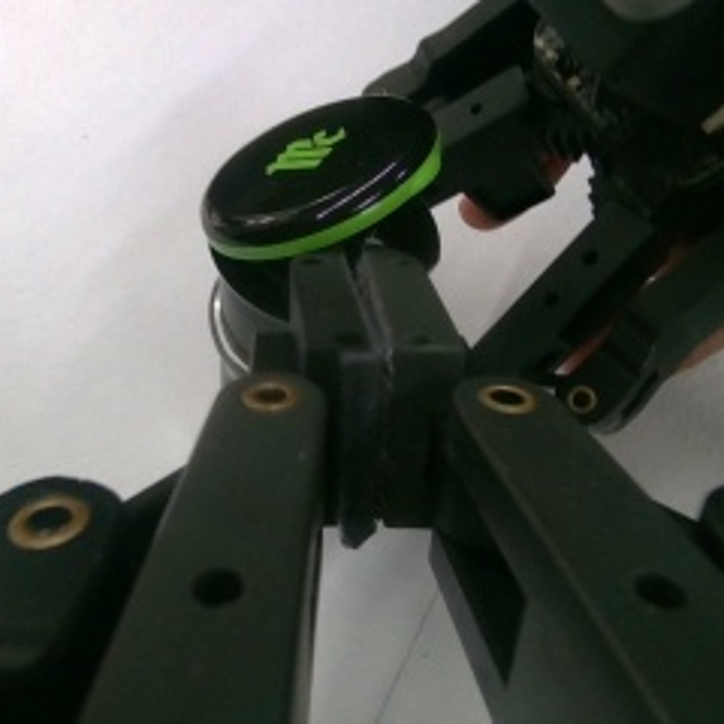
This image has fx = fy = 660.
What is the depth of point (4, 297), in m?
0.223
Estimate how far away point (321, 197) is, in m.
0.123
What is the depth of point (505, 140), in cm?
14.3
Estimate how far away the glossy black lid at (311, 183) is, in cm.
13.2
